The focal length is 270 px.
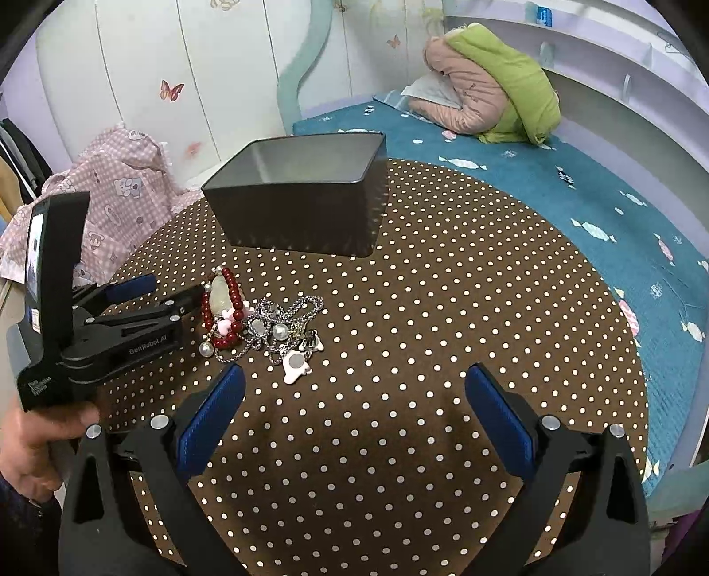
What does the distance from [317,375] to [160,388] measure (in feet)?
0.426

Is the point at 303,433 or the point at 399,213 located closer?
the point at 303,433

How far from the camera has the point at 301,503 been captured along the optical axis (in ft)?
0.371

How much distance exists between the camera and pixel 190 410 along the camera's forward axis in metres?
0.072

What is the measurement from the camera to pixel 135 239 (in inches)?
28.13

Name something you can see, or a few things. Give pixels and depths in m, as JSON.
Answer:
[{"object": "pale jade pendant", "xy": [218, 298], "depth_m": 0.194}, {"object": "teal bed", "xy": [554, 177], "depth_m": 0.760}, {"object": "dark open metal box", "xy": [297, 204], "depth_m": 0.189}, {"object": "round table", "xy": [443, 310], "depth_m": 0.179}]

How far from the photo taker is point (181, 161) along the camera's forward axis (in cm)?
108.6

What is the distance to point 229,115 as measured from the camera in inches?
41.76

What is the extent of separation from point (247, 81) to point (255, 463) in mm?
1472

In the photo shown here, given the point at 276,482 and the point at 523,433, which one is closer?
the point at 523,433

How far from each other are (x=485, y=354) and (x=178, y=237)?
1.098 ft

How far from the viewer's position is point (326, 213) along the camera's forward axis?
190 millimetres

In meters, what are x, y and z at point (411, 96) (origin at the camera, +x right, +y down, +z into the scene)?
(0.279, -0.931, 1.067)

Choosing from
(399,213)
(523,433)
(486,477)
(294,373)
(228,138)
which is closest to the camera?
(523,433)

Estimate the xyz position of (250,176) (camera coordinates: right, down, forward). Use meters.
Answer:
(-0.082, -0.089, 0.193)

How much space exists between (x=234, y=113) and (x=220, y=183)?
127.2cm

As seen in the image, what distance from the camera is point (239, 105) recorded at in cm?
104.8

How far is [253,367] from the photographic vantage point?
169 mm
